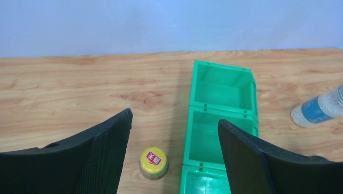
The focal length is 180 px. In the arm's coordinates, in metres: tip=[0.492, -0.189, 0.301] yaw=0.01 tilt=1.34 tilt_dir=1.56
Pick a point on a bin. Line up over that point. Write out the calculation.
Bin: at (220, 92)
Where the gripper would land: (163, 161)
Error right in the picture ≈ 0.149 m
Error up in the picture ≈ 0.183 m
Picture right, in the arm's axes = (cos(yaw), sin(yaw)) = (cos(0.01), sin(0.01)) = (1.000, 0.010)
Picture up, in the arm's axes = (-sin(yaw), cos(yaw)) = (-0.010, 1.000)
Move = error right × picture right + error up × picture up = 0.149 × (1.000, 0.010) + 0.183 × (-0.010, 1.000) = (0.147, 0.184) m
Target = tip + move = (0.492, -0.189) + (0.147, 0.184) = (0.639, -0.005) m
Length of the move = √(0.147² + 0.184²) = 0.236 m
Already lined up (within 0.02 m)? 0.236 ≥ 0.02, so no
